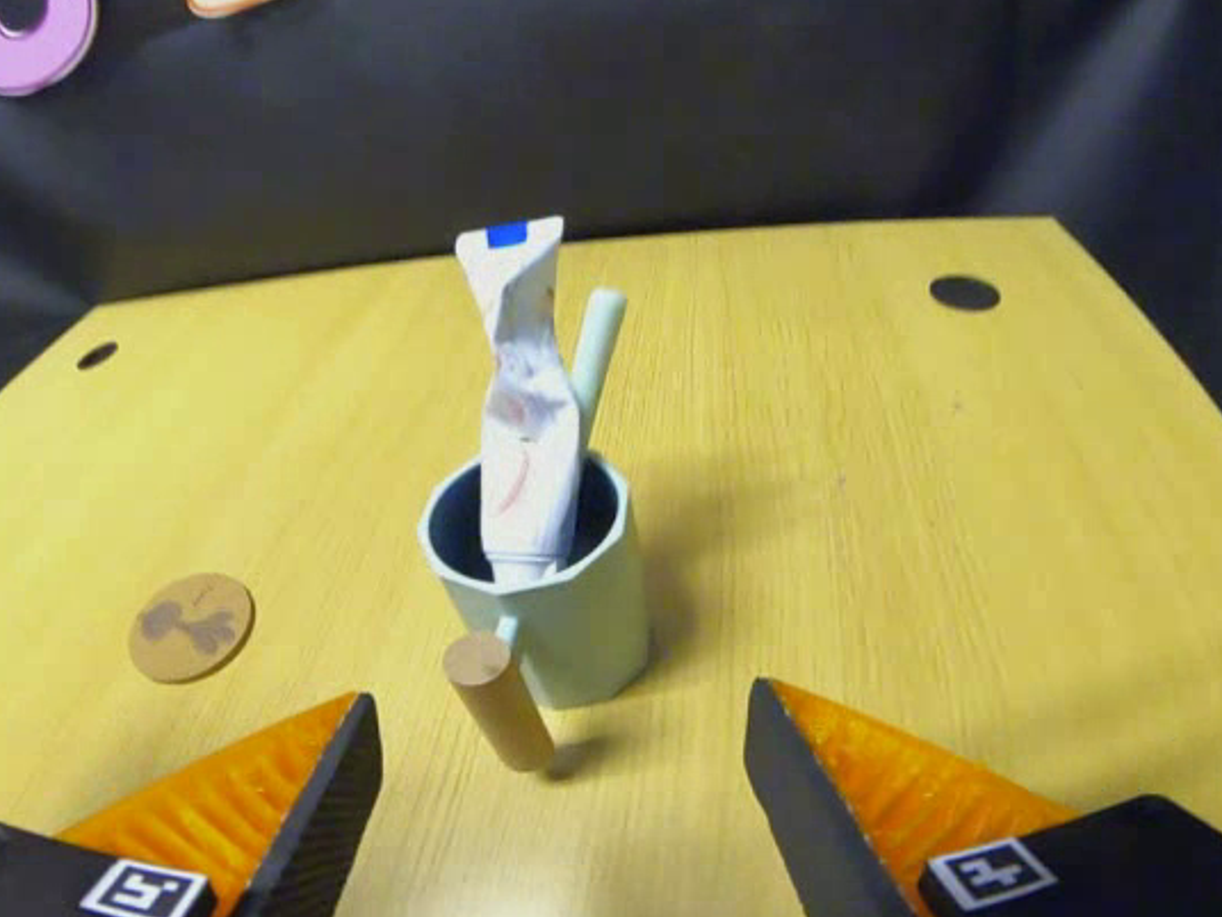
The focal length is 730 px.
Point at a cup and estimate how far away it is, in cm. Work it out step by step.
Location: (580, 642)
Endpoints: (447, 592), (641, 570)
Size in the image = sqrt((641 - 447)^2 + (592 - 570)^2) = 195 px
Actual size ≈ 7.0 cm
Distance from the camera = focal length * actual size / size in the image = 730 * 7.0 / 195 = 26.2 cm
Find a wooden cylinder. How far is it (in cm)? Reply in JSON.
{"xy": [477, 660], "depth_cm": 20.5}
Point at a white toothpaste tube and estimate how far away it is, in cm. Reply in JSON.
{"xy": [509, 254], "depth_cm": 26.8}
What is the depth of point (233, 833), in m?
0.085
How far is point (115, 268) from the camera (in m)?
0.715
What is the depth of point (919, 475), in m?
0.359
